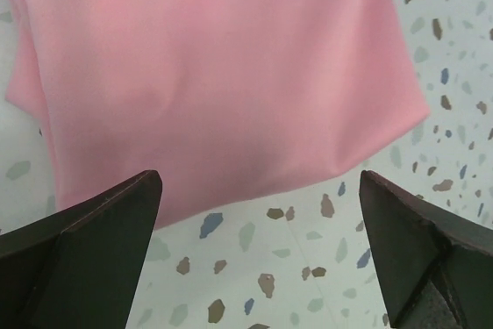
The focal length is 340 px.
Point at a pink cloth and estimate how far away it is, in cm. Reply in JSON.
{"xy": [217, 48], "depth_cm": 19.3}
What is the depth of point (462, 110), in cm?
34.5
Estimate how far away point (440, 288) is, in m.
0.078
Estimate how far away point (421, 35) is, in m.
0.307
